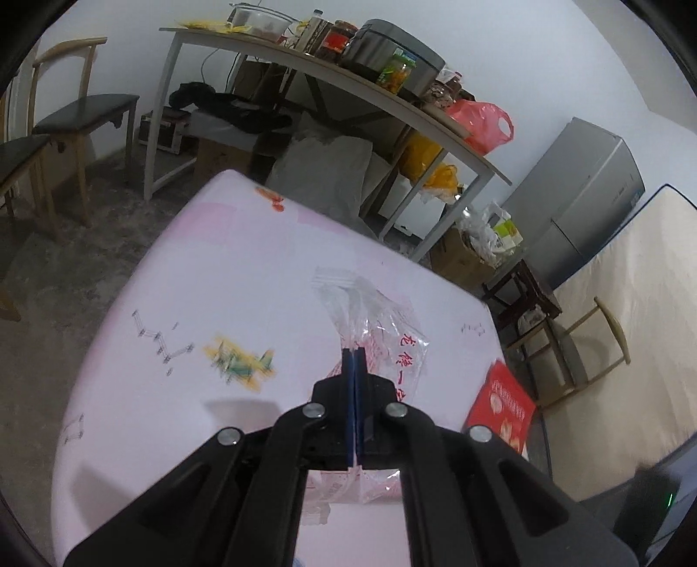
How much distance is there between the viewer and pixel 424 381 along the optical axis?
1.093 feet

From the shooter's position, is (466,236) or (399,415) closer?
(399,415)

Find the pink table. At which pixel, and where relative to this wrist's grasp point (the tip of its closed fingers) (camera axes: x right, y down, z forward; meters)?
(217, 271), offset (-0.153, -0.063, 0.157)

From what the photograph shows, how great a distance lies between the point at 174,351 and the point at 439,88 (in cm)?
99.2

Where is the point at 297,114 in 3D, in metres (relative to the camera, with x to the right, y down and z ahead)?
(-0.266, -0.932, 1.149)

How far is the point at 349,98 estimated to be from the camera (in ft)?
4.408

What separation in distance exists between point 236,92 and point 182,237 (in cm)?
149.1

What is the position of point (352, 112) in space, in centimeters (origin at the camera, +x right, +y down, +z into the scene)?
(1.7, -112.3, 138.9)

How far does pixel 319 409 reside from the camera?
0.080 m

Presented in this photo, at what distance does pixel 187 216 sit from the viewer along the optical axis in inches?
12.61

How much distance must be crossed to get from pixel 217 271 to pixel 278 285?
0.252 ft

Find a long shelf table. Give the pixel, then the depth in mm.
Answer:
(330, 78), 539 mm

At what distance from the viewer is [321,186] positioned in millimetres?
1197

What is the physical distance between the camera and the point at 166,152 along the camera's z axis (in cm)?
110.7

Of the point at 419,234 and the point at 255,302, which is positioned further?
the point at 419,234

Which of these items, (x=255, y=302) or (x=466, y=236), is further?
(x=466, y=236)

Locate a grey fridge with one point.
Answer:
[584, 196]

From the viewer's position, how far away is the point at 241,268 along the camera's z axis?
1.013 feet

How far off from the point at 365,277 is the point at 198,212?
271 mm

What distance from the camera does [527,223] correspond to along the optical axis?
5.306 feet
